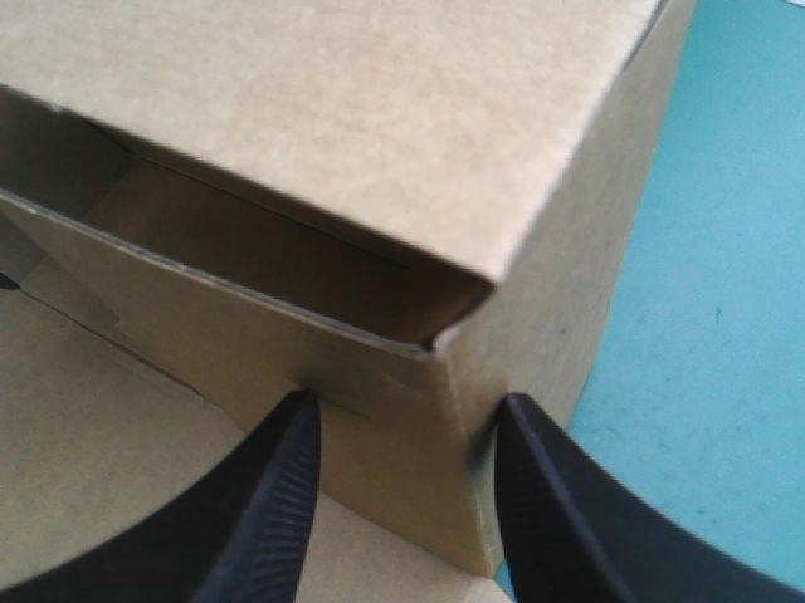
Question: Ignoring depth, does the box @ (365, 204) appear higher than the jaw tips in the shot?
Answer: yes

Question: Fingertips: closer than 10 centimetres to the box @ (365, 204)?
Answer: yes

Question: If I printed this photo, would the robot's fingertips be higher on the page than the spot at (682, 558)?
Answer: yes

